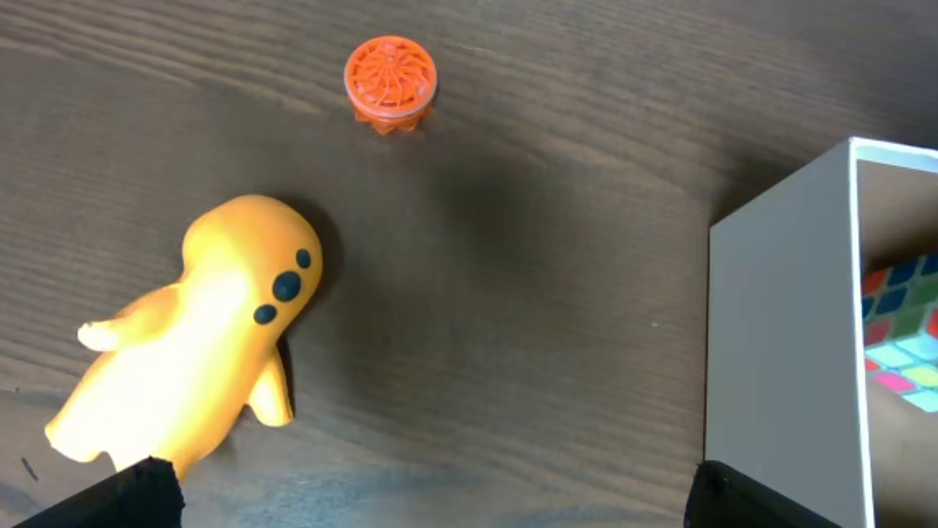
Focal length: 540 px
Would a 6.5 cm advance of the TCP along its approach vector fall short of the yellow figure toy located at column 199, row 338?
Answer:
Yep.
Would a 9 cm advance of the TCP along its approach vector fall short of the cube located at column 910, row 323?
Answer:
Yep.
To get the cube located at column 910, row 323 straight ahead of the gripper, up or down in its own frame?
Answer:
down
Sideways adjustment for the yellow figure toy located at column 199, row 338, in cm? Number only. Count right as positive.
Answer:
-9
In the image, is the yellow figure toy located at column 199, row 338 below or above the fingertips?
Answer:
Above.
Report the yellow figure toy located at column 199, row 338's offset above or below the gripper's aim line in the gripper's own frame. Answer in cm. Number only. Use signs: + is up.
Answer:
-4
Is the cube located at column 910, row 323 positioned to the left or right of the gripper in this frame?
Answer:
right
